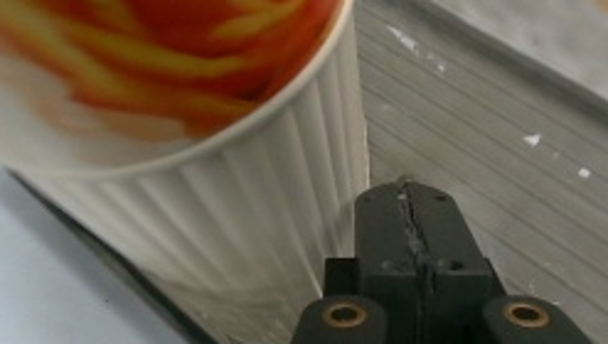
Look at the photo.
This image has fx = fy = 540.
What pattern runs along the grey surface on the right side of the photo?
parallel lines

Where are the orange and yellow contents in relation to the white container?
The orange and yellow contents are in the white container.

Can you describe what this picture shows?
A black gripper is beside a white ridged container with orange and yellow contents, standing on a grey lined surface with small white flecks.

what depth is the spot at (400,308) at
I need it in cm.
7.8 cm.

